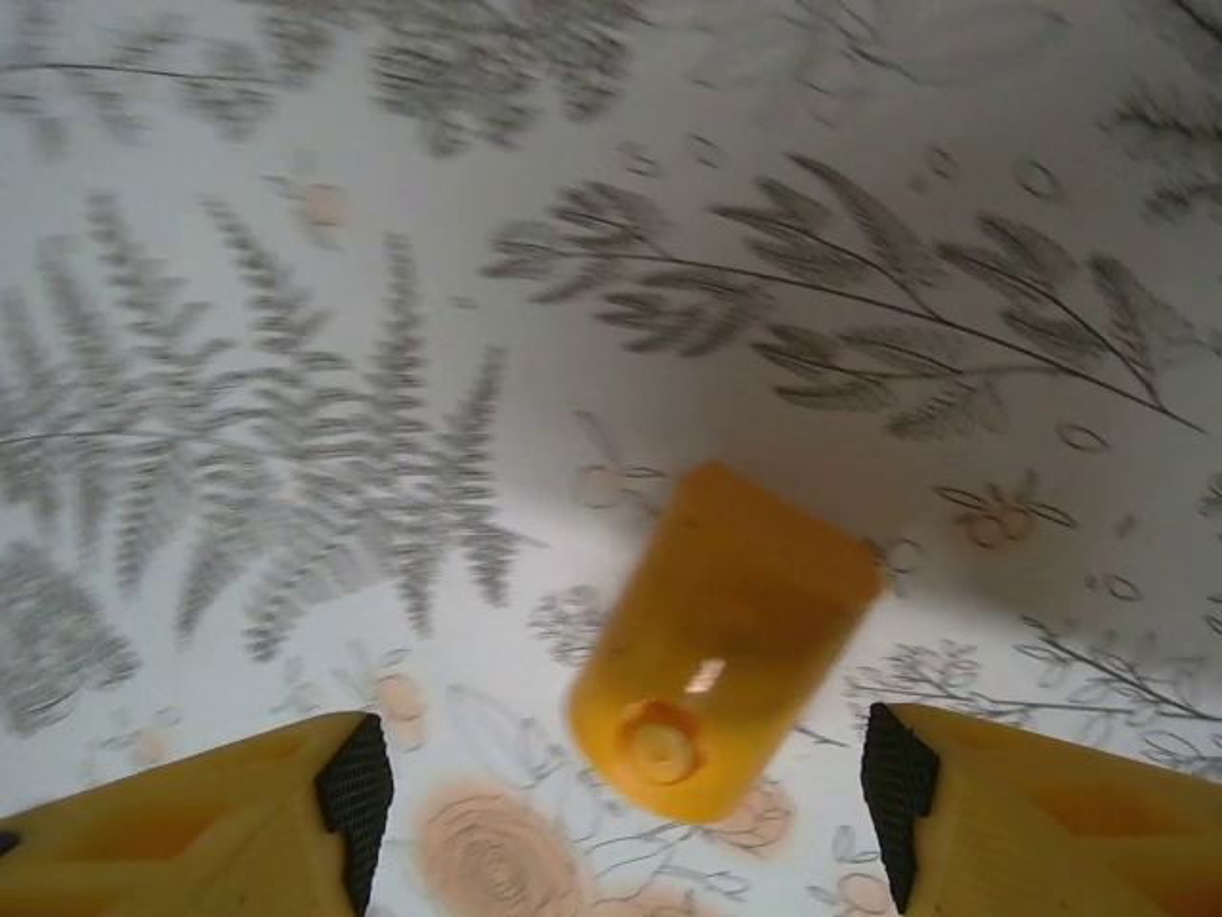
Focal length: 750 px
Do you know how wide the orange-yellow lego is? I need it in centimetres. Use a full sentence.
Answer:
The real width of the orange-yellow lego is roughly 3.0 cm.
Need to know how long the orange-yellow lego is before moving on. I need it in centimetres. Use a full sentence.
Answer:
The longest measurement of the orange-yellow lego is around 5.1 cm.
